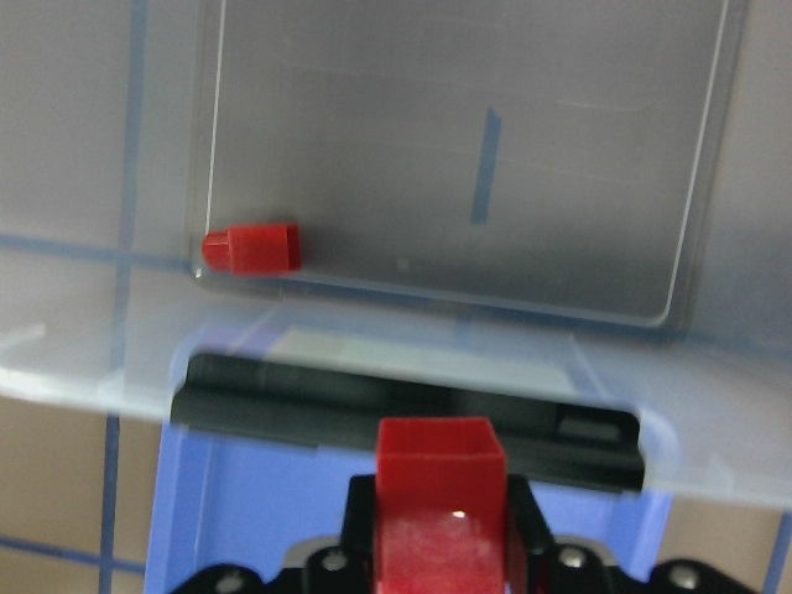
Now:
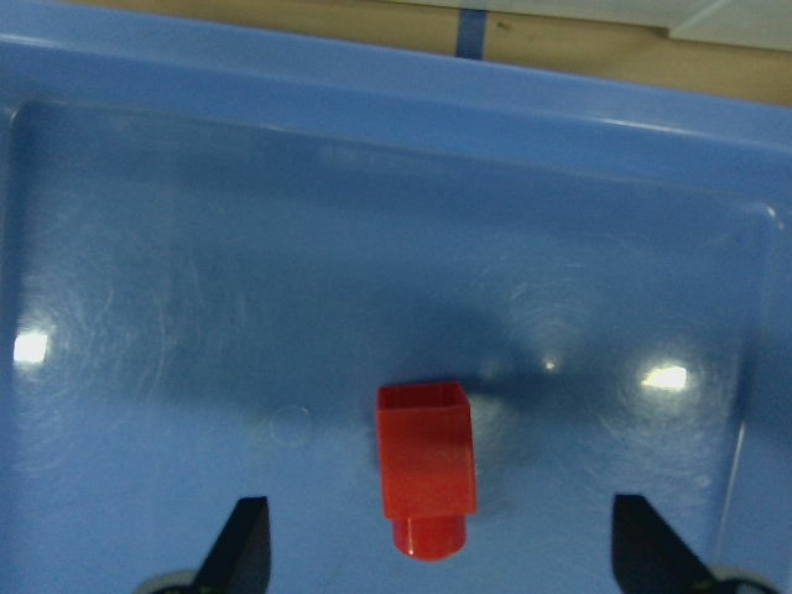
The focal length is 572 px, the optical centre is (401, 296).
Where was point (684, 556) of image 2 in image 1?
on the gripper
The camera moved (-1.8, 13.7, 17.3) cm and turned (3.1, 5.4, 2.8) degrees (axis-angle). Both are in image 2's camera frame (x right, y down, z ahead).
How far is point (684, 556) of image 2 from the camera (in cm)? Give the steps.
In image 1: it moves with the camera, so can't triangulate
Depth by eye ~ 11.5 cm
